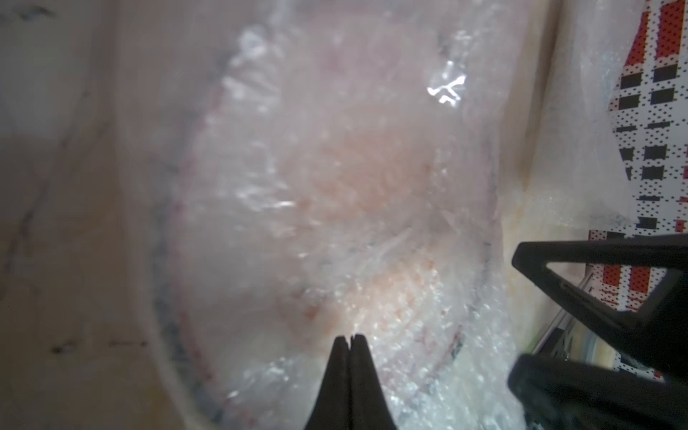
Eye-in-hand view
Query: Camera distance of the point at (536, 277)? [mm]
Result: About 137 mm from the camera.
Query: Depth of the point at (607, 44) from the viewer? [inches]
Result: 10.5 in, roughly.
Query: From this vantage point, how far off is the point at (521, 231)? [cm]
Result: Somewhere near 23.6 cm.
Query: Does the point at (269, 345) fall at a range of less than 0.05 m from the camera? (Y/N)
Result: N.
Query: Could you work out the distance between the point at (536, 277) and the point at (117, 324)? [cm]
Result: Straight line: 18.7 cm.
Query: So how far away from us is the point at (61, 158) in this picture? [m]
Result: 0.060 m, roughly.
